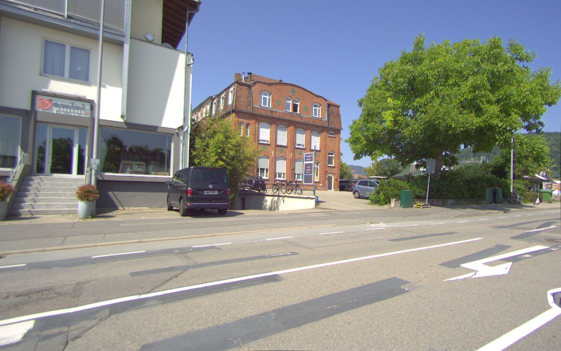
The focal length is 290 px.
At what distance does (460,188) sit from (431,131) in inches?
293

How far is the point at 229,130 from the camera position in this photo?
17.6 m

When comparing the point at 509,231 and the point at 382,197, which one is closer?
the point at 509,231

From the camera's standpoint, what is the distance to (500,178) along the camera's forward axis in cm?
2640

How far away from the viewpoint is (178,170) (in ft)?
51.8

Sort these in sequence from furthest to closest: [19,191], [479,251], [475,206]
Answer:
[475,206] → [19,191] → [479,251]

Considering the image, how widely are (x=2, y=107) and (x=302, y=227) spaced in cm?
1327

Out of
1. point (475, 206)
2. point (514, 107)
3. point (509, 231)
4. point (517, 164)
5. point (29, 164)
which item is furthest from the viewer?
point (517, 164)

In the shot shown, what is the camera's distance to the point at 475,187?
23.4 metres

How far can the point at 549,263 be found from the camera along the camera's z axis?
5702 millimetres

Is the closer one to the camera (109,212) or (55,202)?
(55,202)

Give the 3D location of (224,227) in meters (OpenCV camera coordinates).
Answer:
(-2.03, 1.65, 9.98)

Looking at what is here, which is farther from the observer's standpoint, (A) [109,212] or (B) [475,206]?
(B) [475,206]

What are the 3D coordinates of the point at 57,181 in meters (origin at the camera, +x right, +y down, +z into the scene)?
(-9.36, 0.16, 11.96)

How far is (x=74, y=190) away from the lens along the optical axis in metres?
10.3

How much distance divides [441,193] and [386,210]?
246 inches

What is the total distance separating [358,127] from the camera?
950 inches

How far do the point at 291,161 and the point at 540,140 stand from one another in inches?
1077

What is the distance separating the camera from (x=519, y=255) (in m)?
6.35

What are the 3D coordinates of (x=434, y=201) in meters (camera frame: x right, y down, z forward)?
(10.66, 1.64, 20.27)

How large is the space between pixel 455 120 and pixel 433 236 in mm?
9509

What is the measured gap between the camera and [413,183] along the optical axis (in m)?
19.4

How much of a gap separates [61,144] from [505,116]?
2741cm
